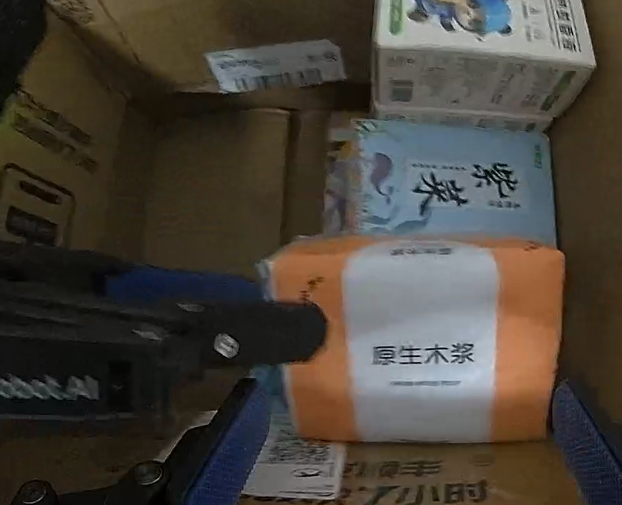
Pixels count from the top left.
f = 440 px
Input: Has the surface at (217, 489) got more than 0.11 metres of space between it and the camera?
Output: no
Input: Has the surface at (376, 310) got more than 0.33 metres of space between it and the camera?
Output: no
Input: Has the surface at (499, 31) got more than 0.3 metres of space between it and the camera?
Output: no
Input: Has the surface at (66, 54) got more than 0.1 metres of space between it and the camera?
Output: yes
